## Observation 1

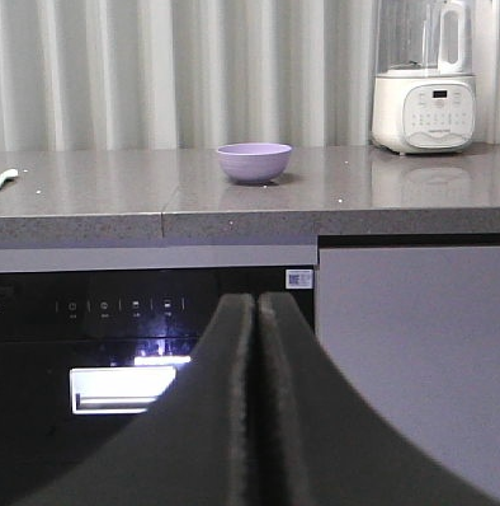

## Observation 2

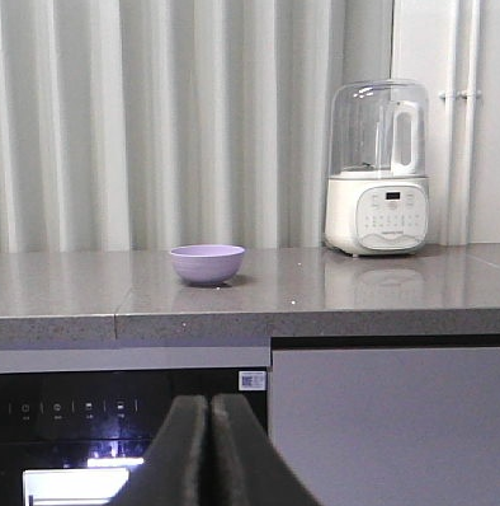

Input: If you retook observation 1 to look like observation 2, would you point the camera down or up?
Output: Up.
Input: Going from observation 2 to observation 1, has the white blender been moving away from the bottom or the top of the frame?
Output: The bottom.
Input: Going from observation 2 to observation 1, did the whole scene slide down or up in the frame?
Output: Up.
